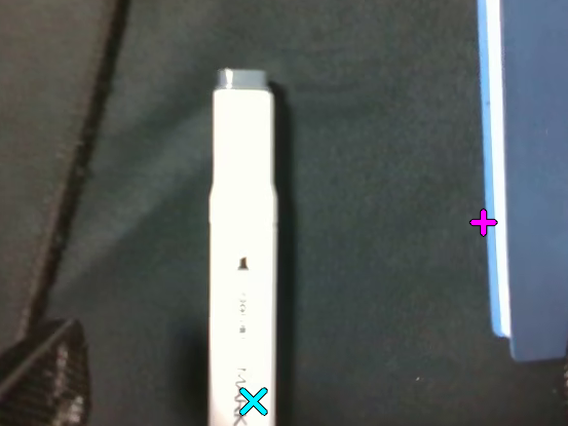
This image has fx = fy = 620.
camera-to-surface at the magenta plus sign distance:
0.164 meters
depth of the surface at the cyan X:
0.151 meters
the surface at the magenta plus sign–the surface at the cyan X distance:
0.074 meters
